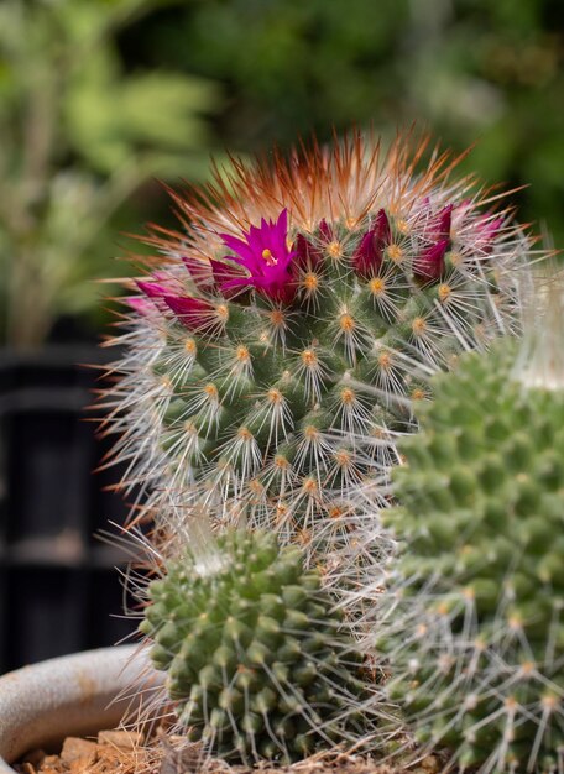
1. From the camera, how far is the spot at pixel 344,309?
Approximately 370 millimetres.
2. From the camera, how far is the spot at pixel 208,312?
Approximately 376 millimetres.
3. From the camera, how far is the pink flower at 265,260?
Approximately 370 millimetres.
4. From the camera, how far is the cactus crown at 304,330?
Approximately 374 millimetres.
